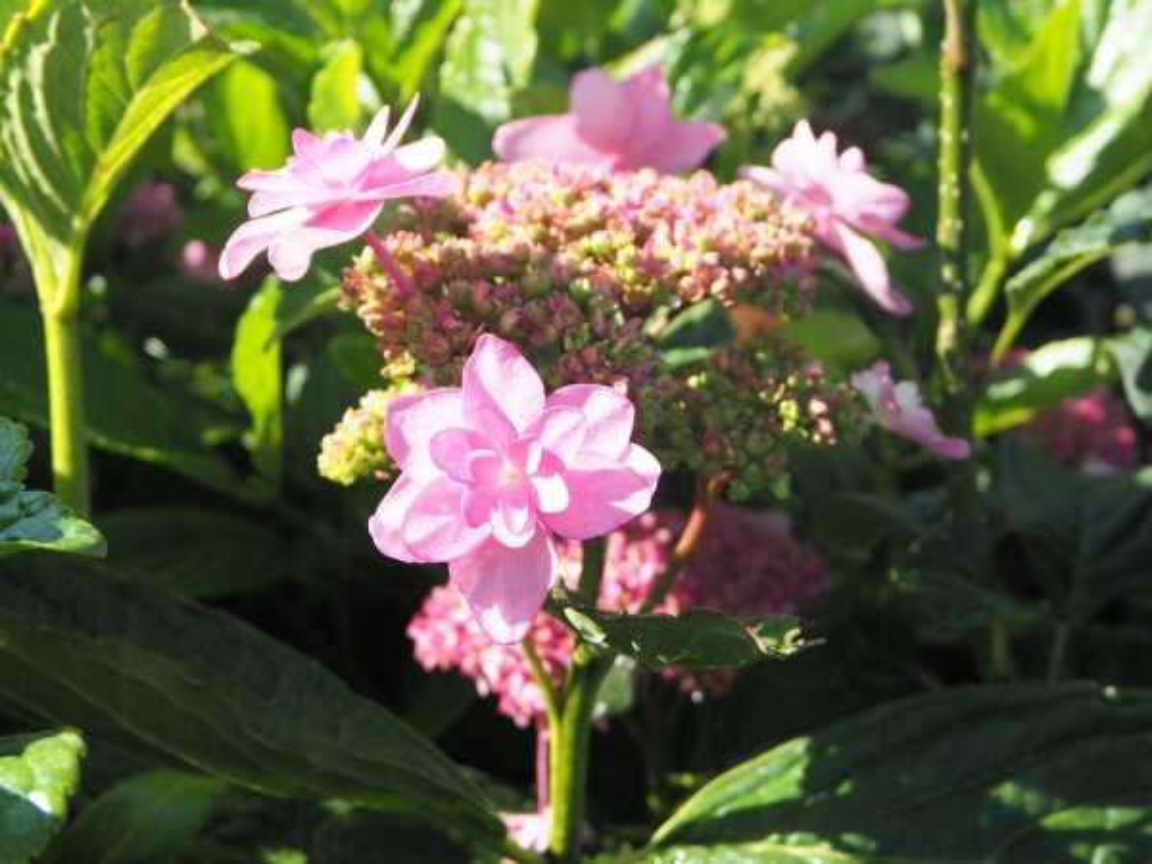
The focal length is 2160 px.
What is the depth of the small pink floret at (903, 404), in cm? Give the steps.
Endpoints: (873, 364), (960, 460)
Actual span ≈ 2.5 cm
Span in the image = √((960 - 873)² + (460 - 364)²) = 130 px
Depth = focal length · actual span / span in the image = 2160 · 2.5 / 130 = 41.5 cm
